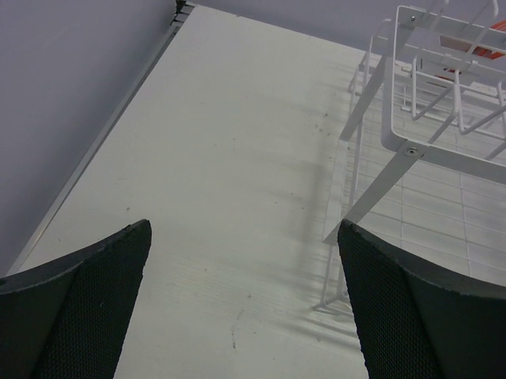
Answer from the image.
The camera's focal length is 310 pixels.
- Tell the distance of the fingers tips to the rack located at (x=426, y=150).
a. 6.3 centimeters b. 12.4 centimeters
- b
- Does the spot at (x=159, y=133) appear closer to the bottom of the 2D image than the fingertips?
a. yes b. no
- b
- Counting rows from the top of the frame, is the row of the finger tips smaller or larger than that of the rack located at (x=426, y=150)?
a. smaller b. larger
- b
